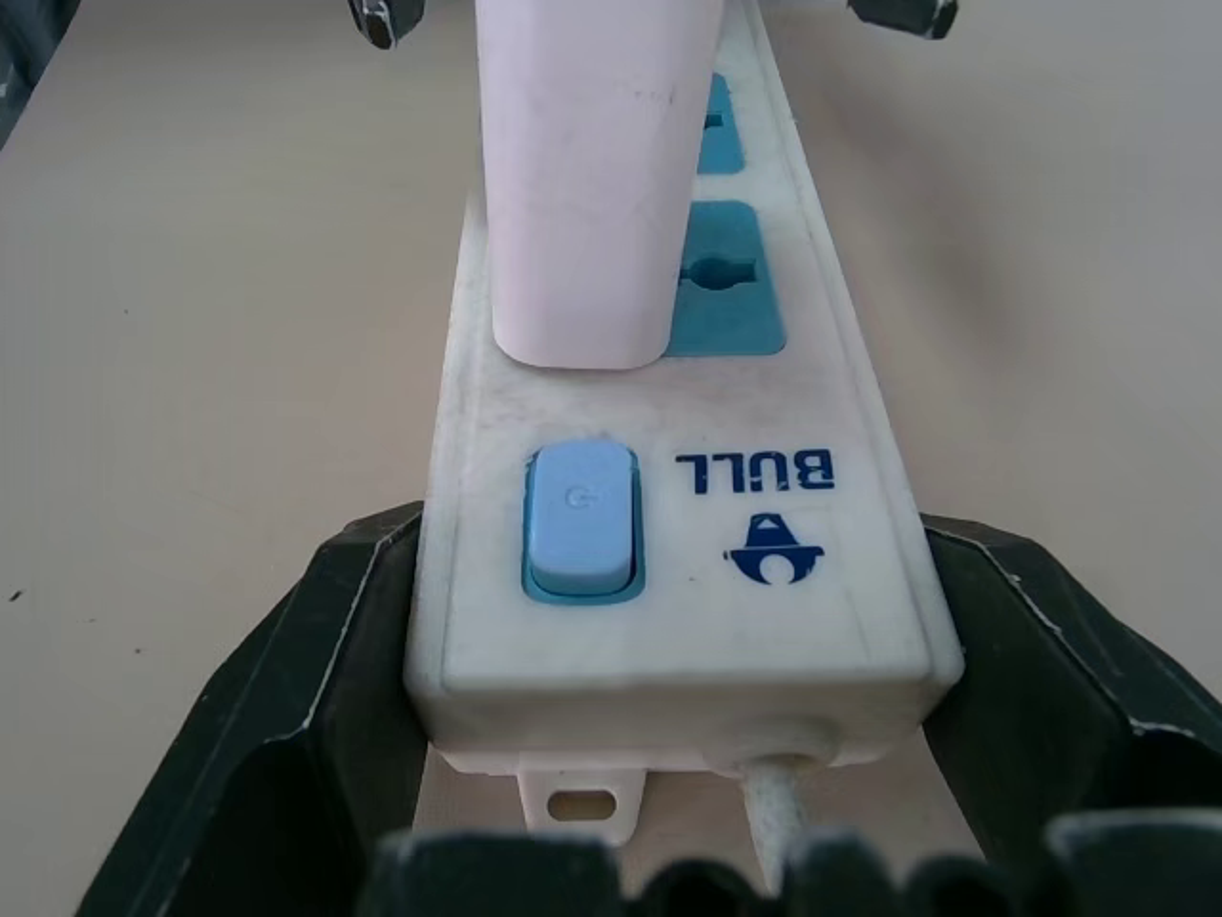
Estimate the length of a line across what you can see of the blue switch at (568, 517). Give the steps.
Physical size ≈ 1.1 cm
Opposite edges: (527, 517), (632, 517)
Apparent size = 632 − 527 = 105 px
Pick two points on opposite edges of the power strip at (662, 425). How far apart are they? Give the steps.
Physical size ≈ 5.7 cm
Opposite edges: (428, 499), (867, 361)
Apparent size = √((867 − 428)² + (499 − 361)²) = 460 px
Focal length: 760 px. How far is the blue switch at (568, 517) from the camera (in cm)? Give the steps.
Distance = focal length × physical size ÷ apparent size = 760 × 1.1 ÷ 105 = 8.0 cm
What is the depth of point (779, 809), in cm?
7.4
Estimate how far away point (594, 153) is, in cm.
7.5
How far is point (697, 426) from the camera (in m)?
0.091
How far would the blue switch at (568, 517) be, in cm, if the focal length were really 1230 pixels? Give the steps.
Distance = focal length × physical size ÷ apparent size = 1230 × 1.1 ÷ 105 = 12.9 cm
